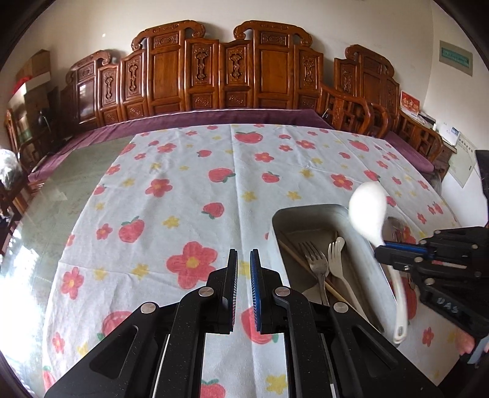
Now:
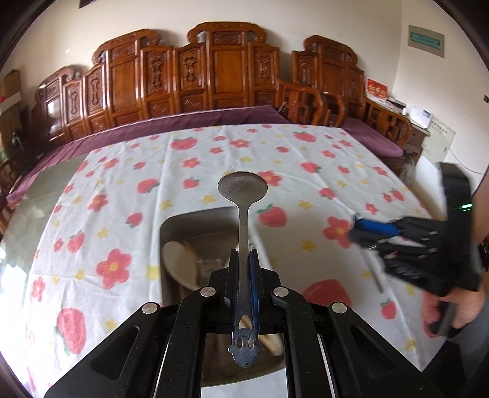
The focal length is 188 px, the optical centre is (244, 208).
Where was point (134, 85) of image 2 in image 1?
[177, 75]
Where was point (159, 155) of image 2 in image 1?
[224, 145]
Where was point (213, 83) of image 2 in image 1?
[258, 82]
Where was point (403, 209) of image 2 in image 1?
[443, 221]
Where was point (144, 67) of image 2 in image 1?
[188, 58]
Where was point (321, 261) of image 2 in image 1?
hidden
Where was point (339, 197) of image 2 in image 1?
[398, 205]
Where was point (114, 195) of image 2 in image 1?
[179, 181]
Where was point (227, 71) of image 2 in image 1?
[273, 71]
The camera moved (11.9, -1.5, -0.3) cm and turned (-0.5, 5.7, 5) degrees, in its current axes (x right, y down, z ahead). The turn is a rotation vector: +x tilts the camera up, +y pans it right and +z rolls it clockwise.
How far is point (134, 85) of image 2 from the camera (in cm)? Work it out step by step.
In image 1: (177, 75)
Lens distortion: too large to triangulate
Depth by eye: about 87.1 cm
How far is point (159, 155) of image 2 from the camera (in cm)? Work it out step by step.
In image 1: (224, 145)
Lens distortion: too large to triangulate
Depth by eye: about 45.2 cm
